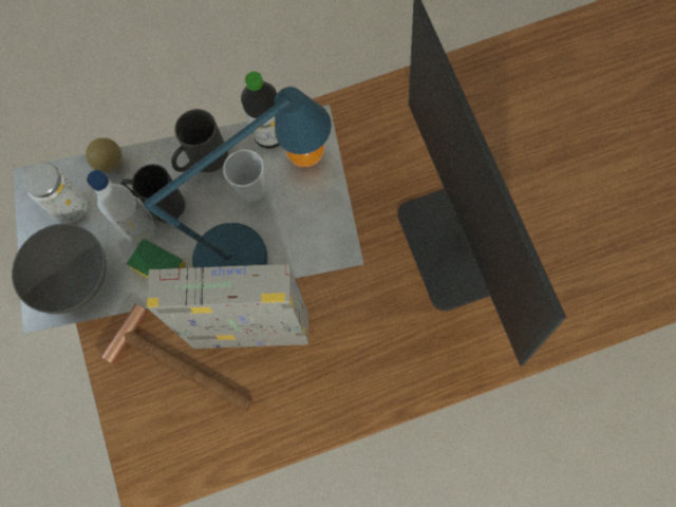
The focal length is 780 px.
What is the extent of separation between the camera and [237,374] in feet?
4.531

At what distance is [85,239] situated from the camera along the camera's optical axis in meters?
1.441

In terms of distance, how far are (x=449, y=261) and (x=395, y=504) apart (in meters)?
0.990

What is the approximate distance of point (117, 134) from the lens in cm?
255.7

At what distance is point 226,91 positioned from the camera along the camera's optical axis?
101.77 inches

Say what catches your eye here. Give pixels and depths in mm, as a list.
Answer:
- sponge [152,259]: 1421 mm
- bottle [258,104]: 1370 mm
- mug [198,133]: 1503 mm

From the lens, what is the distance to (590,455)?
2150mm

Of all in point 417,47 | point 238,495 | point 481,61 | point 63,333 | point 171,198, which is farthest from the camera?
point 63,333

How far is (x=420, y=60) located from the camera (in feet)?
3.985

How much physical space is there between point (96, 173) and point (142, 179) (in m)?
0.159

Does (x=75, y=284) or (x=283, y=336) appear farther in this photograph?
(x=75, y=284)

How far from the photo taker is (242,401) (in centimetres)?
133.7

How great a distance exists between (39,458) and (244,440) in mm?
1161

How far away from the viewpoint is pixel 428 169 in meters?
1.485

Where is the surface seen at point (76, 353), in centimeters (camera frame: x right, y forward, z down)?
(-77.8, 233.0, 29.7)

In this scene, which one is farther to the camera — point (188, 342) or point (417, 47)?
point (188, 342)

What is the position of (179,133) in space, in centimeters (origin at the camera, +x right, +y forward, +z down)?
(-29.1, 143.5, -22.0)

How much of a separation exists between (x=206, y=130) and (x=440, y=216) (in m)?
0.475
